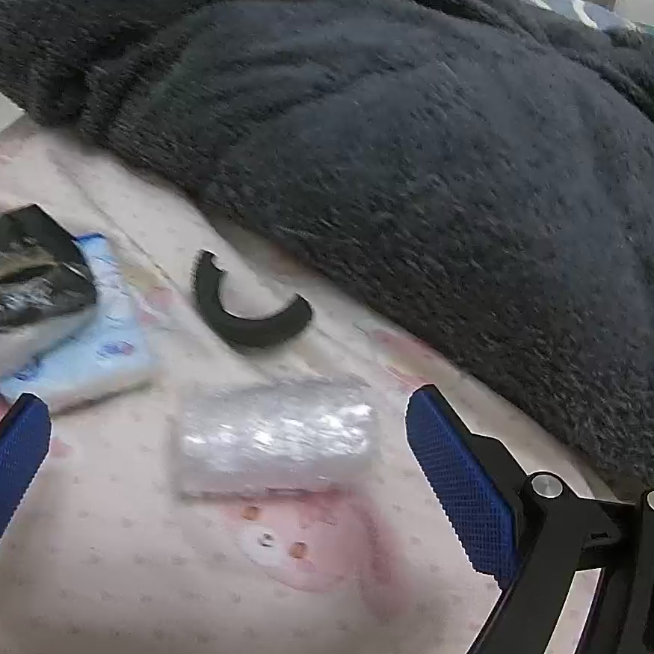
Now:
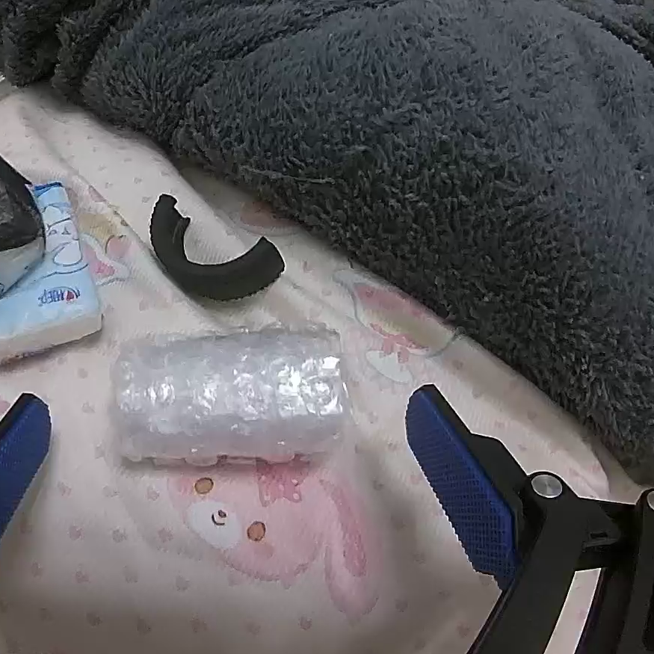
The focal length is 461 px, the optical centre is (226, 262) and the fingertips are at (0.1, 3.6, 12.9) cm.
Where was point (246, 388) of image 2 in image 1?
[293, 433]
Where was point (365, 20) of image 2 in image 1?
[387, 87]
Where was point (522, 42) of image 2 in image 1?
[529, 109]
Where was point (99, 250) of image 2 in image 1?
[142, 301]
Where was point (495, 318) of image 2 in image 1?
[498, 362]
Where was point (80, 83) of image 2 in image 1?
[107, 128]
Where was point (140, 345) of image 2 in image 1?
[197, 396]
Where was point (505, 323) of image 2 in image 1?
[506, 366]
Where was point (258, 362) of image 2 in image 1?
[302, 411]
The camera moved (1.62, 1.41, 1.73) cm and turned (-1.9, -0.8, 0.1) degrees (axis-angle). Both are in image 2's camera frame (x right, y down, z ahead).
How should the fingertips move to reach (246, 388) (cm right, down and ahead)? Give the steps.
Match in image 1: (293, 433)
Lens distortion: too large to triangulate
Depth ≈ 11.0 cm
Right of the camera = (x - centre x) * depth / focal length = (246 - 226) * 11.0 / 461 = 0.5 cm
Down from the camera = (y - centre y) * depth / focal length = (388 - 262) * 11.0 / 461 = 3.0 cm
Offset = (right, down, depth) - fingertips = (0.5, 3.0, 11.0) - (0.1, 3.6, 12.9) = (0.4, -0.6, -1.9) cm
Would closing now pinch that exact spot? maybe
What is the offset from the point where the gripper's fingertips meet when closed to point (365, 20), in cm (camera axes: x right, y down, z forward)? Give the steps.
Match in image 1: (387, 87)
Lens distortion: too large to triangulate
Depth ≈ 15.5 cm
Right of the camera ≈ 5.3 cm
Down from the camera ≈ -9.4 cm
Offset = (right, down, depth) - fingertips = (5.3, -9.4, 15.5) - (0.1, 3.6, 12.9) = (5.2, -13.0, 2.6) cm
Would closing now pinch that exact spot? no
